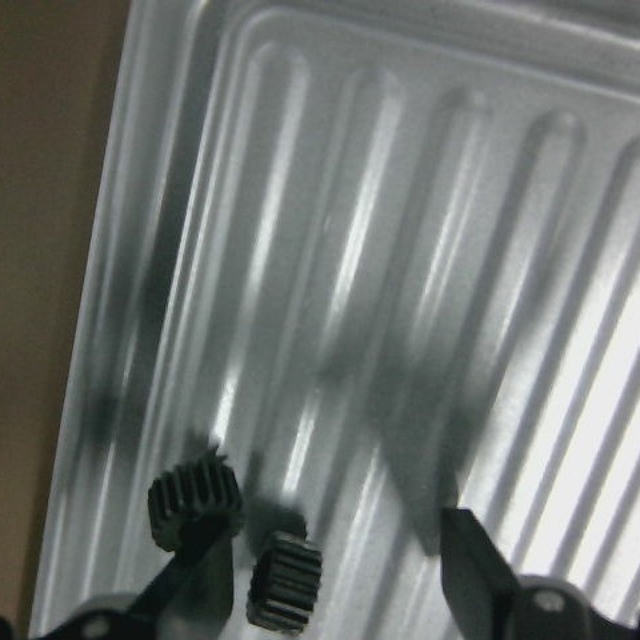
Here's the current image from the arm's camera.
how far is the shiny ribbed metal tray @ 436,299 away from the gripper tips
about 7.0cm
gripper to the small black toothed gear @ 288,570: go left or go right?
left
